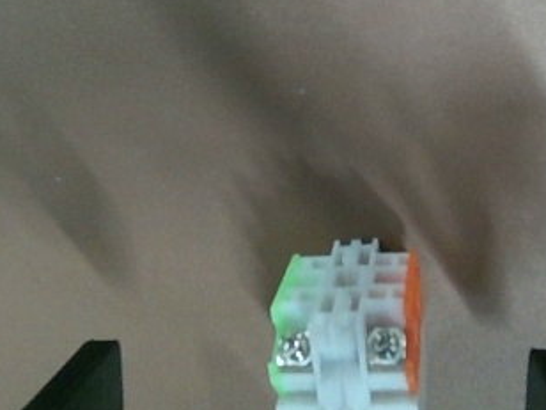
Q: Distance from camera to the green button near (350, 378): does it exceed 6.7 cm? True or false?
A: True
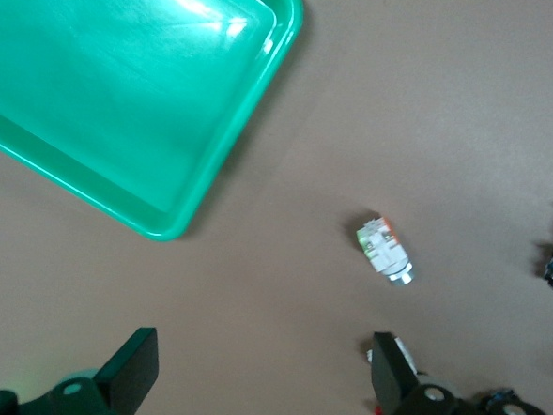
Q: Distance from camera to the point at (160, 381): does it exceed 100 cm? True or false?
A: False
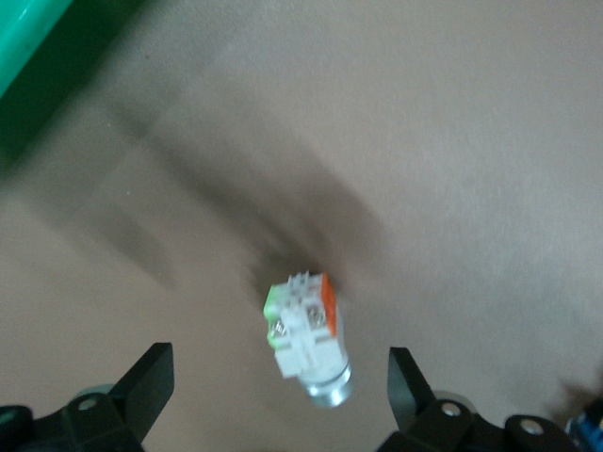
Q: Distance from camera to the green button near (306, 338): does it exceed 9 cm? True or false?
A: True
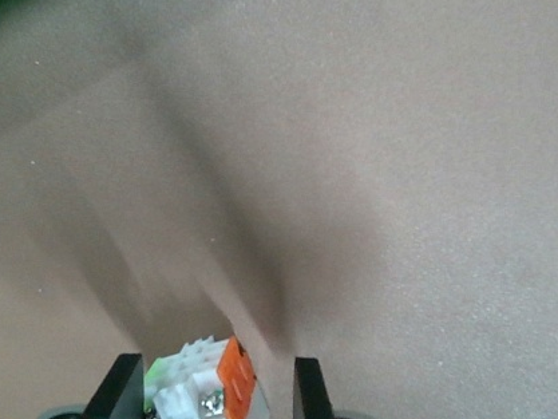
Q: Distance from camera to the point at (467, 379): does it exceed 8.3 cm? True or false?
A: True
